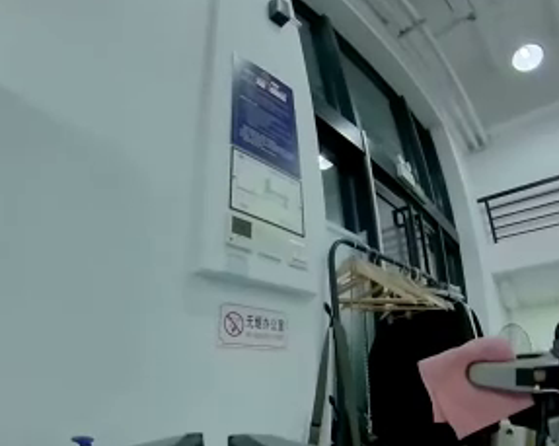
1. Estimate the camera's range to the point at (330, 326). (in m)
0.94 m
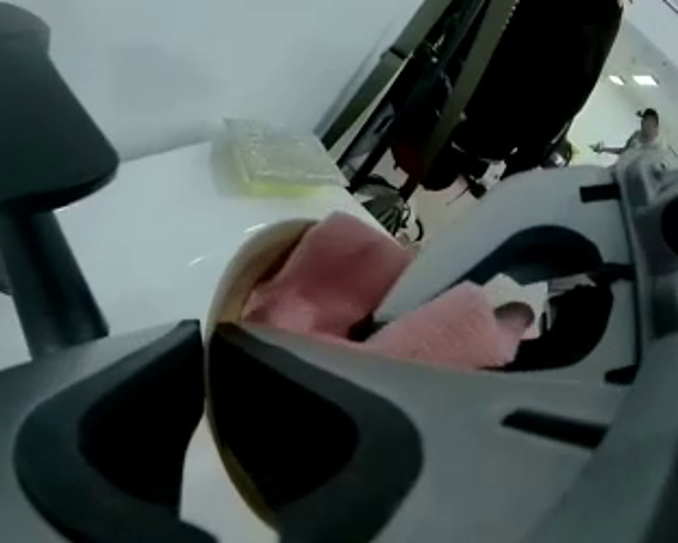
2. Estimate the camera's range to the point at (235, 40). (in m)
0.24 m
